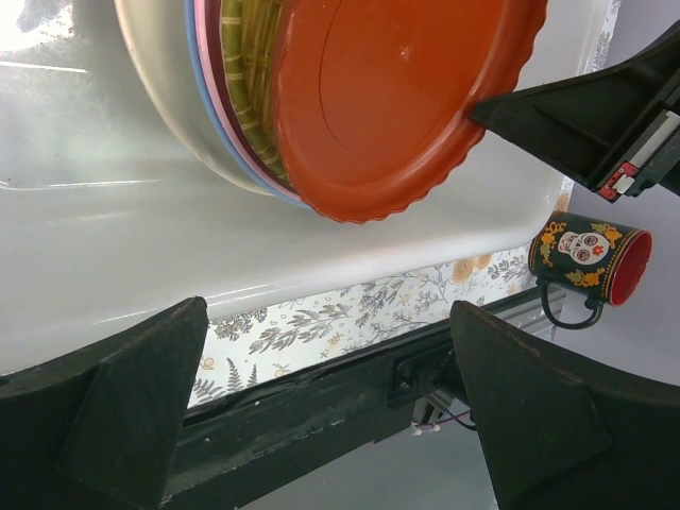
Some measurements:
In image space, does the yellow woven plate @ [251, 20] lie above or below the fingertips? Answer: above
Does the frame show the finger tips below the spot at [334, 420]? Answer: no
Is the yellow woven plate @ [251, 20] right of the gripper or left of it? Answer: left
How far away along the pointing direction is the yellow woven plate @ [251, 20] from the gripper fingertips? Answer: 0.102 m
